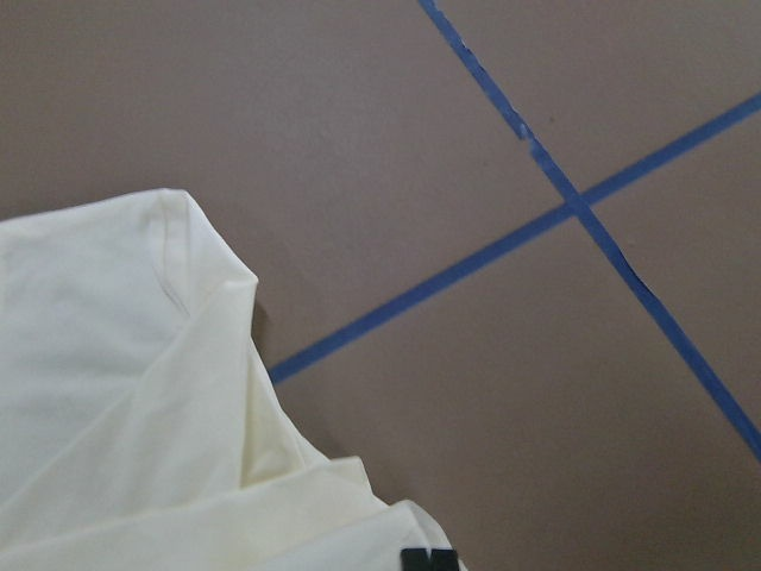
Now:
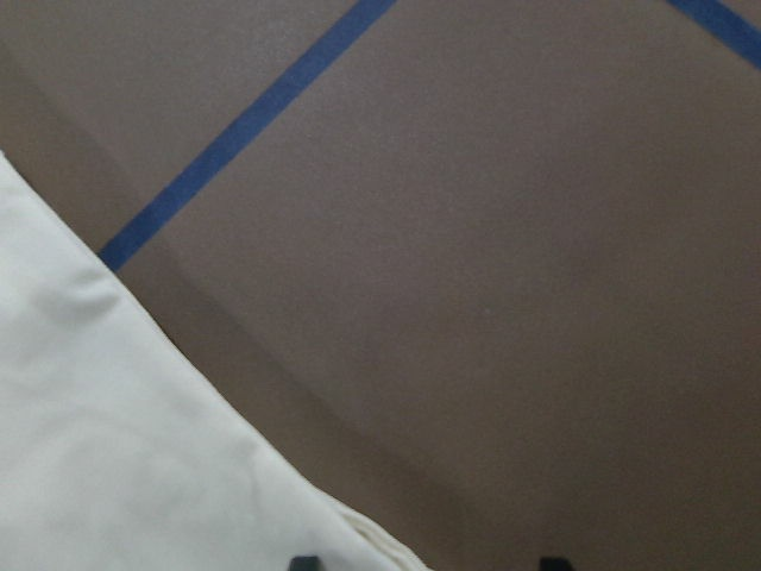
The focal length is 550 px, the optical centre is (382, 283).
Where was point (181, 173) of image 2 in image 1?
[353, 319]
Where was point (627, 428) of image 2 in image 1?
[575, 535]
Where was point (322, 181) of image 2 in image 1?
[435, 349]
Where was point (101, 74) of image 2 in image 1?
[315, 244]
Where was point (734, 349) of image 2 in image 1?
[638, 505]
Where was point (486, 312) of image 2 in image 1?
[513, 450]
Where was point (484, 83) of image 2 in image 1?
[537, 320]
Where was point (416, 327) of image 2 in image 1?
[472, 449]
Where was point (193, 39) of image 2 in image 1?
[376, 241]
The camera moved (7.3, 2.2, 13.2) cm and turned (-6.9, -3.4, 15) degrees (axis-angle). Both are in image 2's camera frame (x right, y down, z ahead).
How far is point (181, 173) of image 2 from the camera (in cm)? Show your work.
Same point in image 1: (353, 319)
Lens distortion: small
With the camera's turn undone = (353, 319) rotated by (6.9, 3.4, -15) degrees = (387, 255)
Parallax in x = 387 - 181 = 206 px
Pixels from centre = 387 - 382 = 5 px
Depth = (focal length × move right - pixels from centre × move ahead) / parallax = (550 × 7.3 - 5 × 13.2) / 206 = (4015 - 66) / 206 = 3949 / 206 = 19.2 cm
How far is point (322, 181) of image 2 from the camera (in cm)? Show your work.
Same point in image 1: (435, 349)
Lens distortion: small
With the camera's turn undone = (435, 349) rotated by (6.9, 3.4, -15) degrees = (474, 263)
Parallax in x = 474 - 322 = 152 px
Pixels from centre = 474 - 382 = 92 px
Depth = (focal length × move right - pixels from centre × move ahead) / parallax = (550 × 7.3 - 92 × 13.2) / 152 = (4015 - 1214.4) / 152 = 2800.6 / 152 = 18.4 cm
